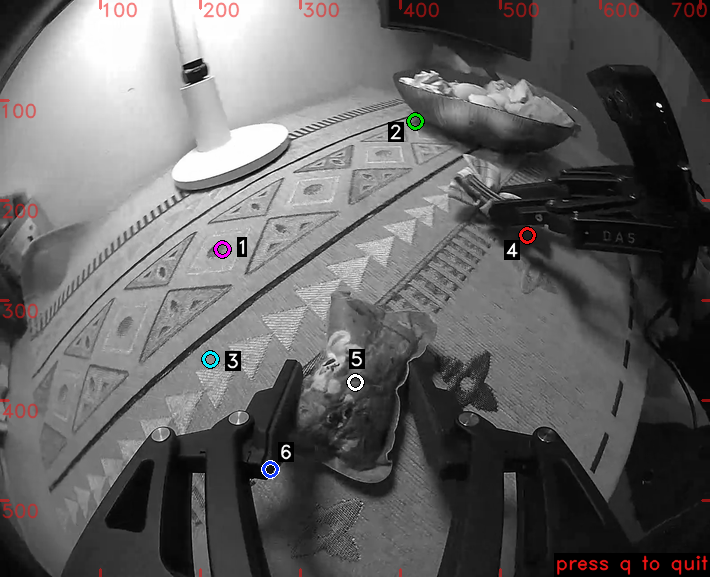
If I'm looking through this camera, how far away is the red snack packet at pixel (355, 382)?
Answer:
About 10.0 cm.
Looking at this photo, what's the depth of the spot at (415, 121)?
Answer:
About 33.0 cm.
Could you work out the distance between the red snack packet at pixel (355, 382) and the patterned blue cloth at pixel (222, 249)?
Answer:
About 15.2 cm.
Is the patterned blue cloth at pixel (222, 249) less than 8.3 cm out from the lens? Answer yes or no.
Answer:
No.
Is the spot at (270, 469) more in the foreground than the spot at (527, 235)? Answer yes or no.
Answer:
Yes.
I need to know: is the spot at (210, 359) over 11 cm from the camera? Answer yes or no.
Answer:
Yes.
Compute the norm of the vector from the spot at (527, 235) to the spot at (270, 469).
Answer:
About 22.5 cm.
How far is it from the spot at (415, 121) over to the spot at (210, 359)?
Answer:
About 38.8 cm.
